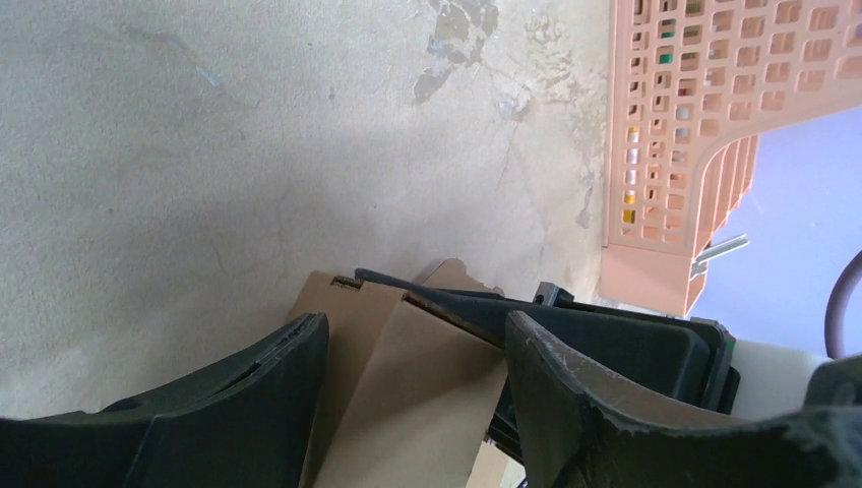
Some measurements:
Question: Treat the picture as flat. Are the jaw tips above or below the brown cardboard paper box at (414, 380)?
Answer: above

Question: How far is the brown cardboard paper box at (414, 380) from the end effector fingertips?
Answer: approx. 2.0 cm

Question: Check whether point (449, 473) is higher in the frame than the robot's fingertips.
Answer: no

